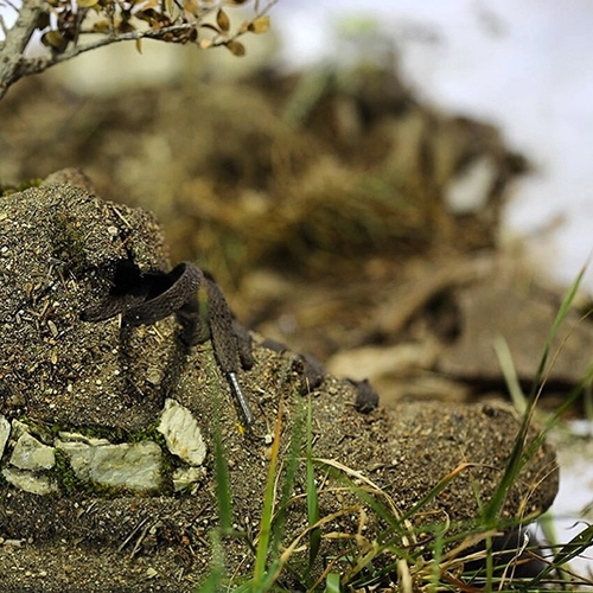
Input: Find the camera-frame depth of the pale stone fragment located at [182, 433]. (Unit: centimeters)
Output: 62.2
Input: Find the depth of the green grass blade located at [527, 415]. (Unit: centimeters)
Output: 59.8
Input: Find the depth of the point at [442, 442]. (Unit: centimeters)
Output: 67.7
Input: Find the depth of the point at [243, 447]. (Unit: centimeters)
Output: 63.0
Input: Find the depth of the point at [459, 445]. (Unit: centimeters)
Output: 68.0
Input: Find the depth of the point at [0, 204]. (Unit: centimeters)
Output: 61.2
